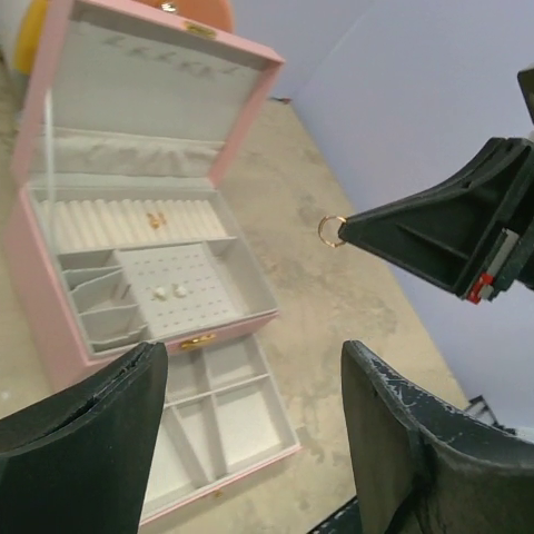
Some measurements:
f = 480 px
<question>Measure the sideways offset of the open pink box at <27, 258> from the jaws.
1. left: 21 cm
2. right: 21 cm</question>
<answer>1</answer>
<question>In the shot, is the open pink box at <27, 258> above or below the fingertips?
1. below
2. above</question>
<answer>2</answer>
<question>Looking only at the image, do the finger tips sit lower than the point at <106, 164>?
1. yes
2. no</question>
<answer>1</answer>
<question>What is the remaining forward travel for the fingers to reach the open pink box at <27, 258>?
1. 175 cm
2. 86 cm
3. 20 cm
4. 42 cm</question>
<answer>3</answer>
